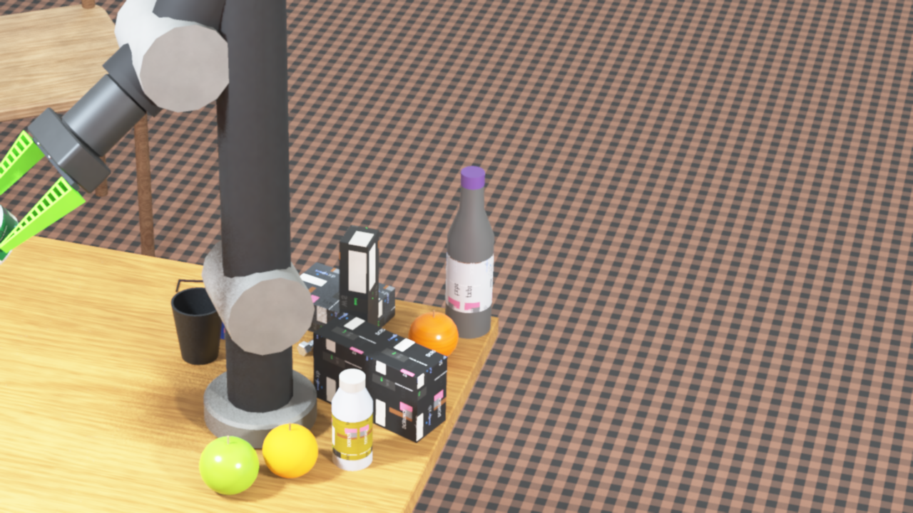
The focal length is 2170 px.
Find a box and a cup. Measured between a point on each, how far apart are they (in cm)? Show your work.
Box: at (359, 273), depth ~ 265.9 cm
Cup: at (197, 325), depth ~ 269.6 cm
Difference across the image ~ 21.4 cm
Depth difference = 269.6 - 265.9 = 3.7 cm
Straight-line distance = sqrt(difference across the image**2 + depth difference**2) = sqrt(21.4**2 + 3.7**2) = 21.7 cm
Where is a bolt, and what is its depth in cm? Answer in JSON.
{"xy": [305, 348], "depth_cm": 275.2}
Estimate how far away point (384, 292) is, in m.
2.811
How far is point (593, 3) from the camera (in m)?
5.758
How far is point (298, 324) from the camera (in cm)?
252.6
